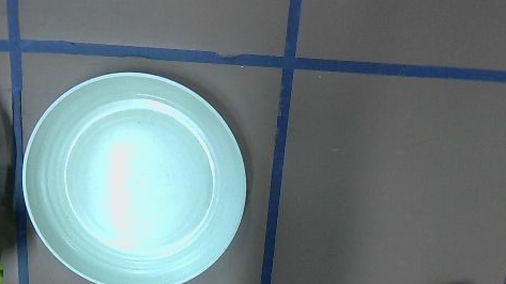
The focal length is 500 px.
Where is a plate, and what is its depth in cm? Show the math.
Pixel: (136, 179)
Endpoints: (23, 182), (245, 182)
Span in pixels = 245 − 23 = 222 px
Physical span ≈ 19.6 cm
Depth = focal length × physical span ÷ span in pixels = 500 × 19.6 ÷ 222 = 44.1 cm
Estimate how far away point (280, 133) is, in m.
0.452
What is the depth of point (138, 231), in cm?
47.0
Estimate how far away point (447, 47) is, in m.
0.430
